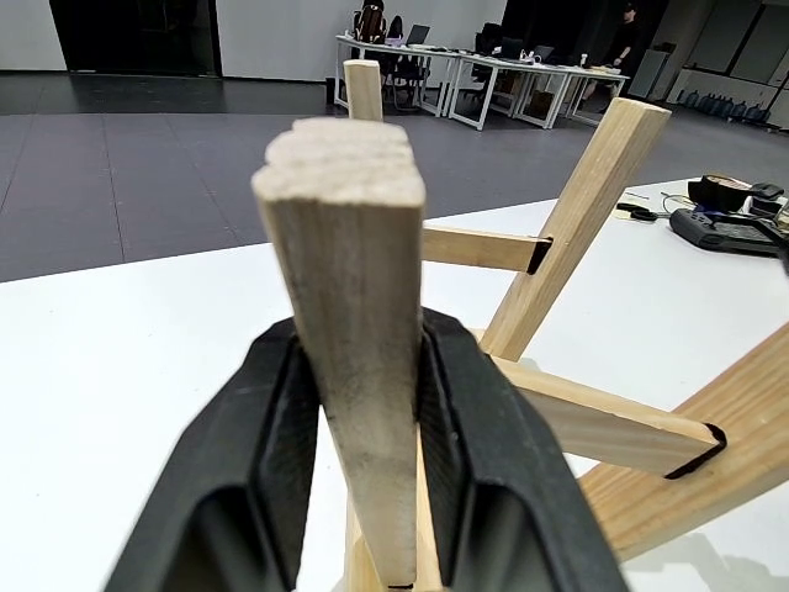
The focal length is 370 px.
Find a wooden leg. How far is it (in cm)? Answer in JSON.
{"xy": [625, 136], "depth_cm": 19.4}
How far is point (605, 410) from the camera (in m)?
0.130
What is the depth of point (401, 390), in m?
0.078
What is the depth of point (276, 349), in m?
0.072
